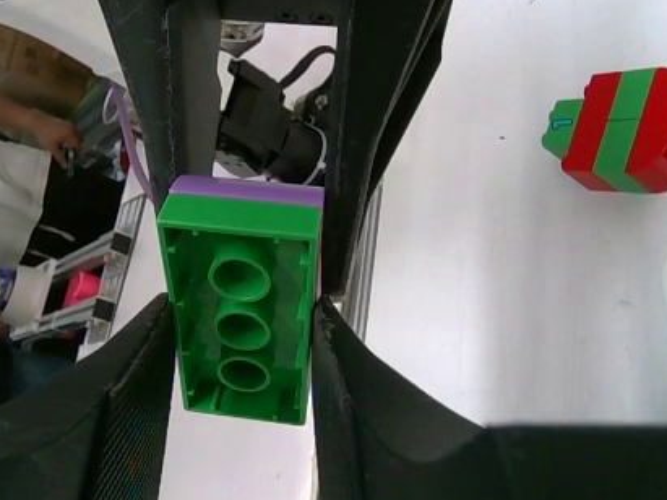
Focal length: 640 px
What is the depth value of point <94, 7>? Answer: Somewhere near 42.5 cm.
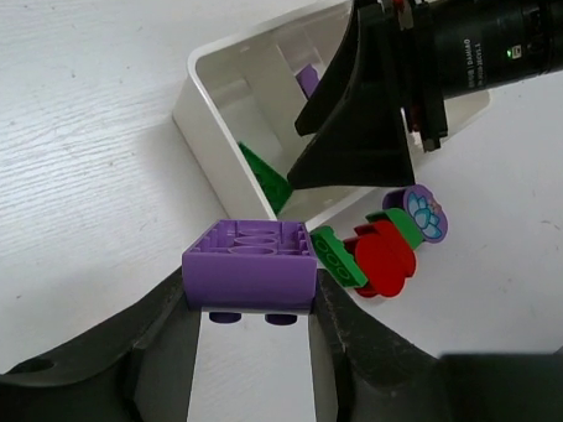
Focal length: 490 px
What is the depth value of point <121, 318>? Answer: Somewhere near 9.9 cm.
